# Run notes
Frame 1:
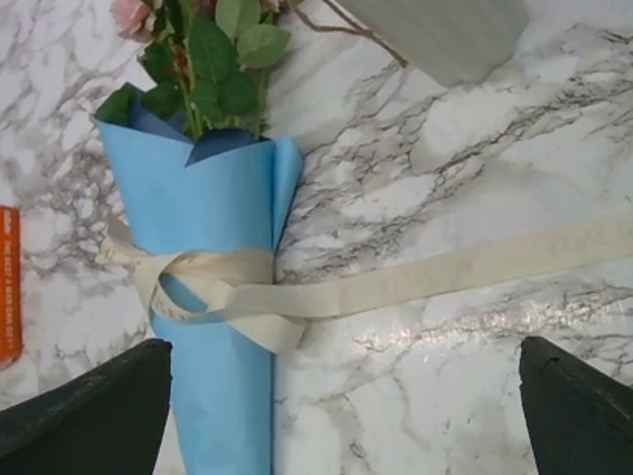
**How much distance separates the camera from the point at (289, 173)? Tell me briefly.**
About 465 millimeters.

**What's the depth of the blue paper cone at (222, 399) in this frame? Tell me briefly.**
Maybe 431 millimeters.

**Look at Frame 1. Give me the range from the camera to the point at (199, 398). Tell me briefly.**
Somewhere near 437 millimeters.

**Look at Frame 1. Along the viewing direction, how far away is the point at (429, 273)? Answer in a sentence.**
I'd say 392 millimeters.

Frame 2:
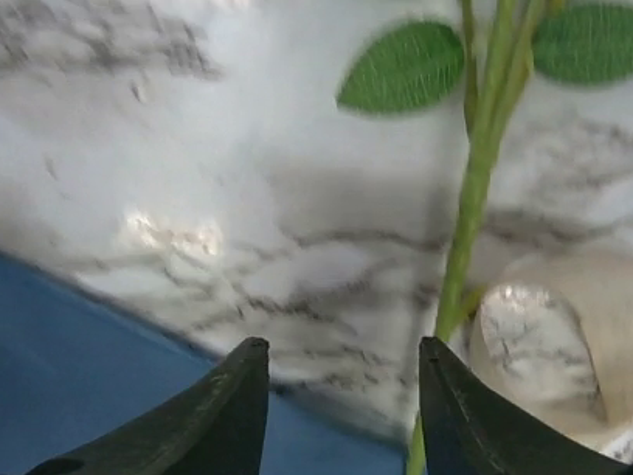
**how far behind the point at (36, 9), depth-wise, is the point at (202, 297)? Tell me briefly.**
Just about 23 millimeters.

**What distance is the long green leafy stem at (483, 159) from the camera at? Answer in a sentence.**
The depth is 148 millimeters.

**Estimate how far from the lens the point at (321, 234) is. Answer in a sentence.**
I'd estimate 161 millimeters.

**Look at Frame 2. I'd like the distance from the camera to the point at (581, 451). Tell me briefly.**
About 74 millimeters from the camera.

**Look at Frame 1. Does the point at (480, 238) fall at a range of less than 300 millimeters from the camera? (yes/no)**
no

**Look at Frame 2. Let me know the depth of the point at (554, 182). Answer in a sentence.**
The camera is 155 millimeters from the point at (554, 182).

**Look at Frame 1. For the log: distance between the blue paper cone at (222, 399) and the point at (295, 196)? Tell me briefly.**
About 161 millimeters, straight-line.

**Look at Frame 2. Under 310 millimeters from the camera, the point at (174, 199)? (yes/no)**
yes

